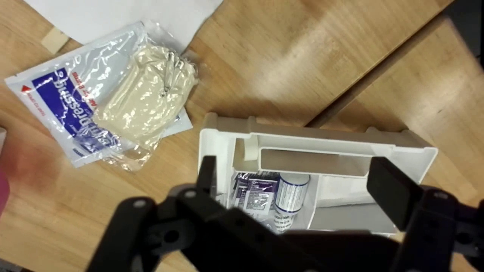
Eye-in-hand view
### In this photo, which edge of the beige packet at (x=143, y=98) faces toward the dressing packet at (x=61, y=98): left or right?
left

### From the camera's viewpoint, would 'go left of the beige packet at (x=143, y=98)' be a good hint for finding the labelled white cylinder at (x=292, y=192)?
no

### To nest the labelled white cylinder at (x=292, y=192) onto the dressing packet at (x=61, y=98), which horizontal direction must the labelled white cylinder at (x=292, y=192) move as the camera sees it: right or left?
left

